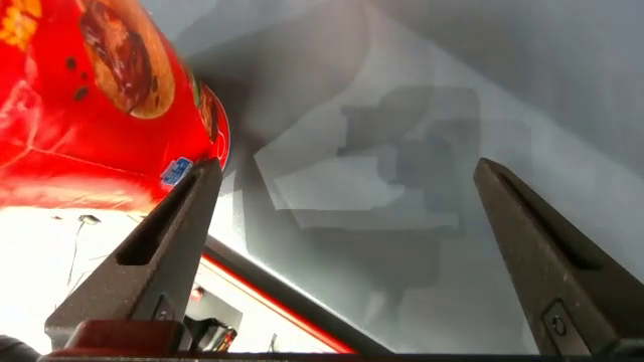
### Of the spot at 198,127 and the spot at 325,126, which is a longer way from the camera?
the spot at 325,126

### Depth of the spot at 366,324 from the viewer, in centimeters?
15.3 cm

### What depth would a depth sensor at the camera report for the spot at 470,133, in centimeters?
16.5 cm

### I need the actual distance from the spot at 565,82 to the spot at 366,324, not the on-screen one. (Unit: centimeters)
16.0 cm

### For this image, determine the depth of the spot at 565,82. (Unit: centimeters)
17.2 cm

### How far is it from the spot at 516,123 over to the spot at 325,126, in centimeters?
9.8 cm

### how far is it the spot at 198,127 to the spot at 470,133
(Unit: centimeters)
12.8 cm

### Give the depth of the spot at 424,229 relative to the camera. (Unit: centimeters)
15.8 cm

